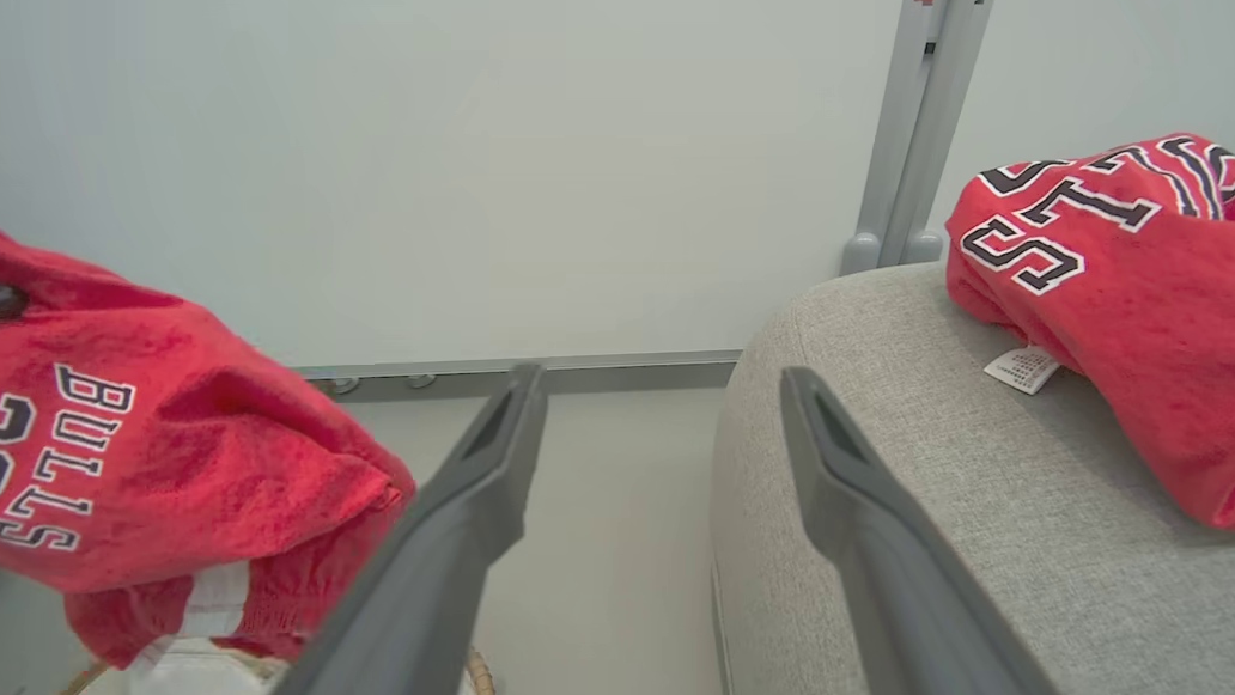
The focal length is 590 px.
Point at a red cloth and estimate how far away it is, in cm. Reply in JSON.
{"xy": [113, 453], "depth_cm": 18.7}
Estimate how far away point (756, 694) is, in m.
0.290
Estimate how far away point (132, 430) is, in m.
0.191
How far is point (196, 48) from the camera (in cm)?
51.7
